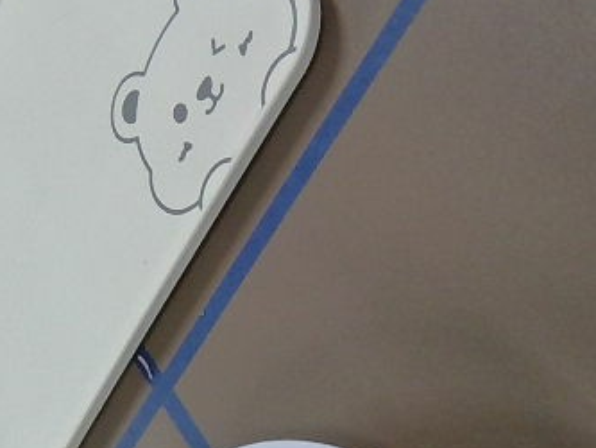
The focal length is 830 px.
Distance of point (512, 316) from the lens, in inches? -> Maybe 10.8 inches.
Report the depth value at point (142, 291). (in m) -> Roughly 0.399 metres from the viewpoint.
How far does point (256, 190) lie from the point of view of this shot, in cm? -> It's about 36.1 centimetres away.
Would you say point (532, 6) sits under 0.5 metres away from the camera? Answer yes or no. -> Yes.
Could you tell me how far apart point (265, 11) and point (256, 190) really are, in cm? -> Looks like 7.8 centimetres.
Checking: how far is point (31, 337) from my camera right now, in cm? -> I'd estimate 45.8 centimetres.
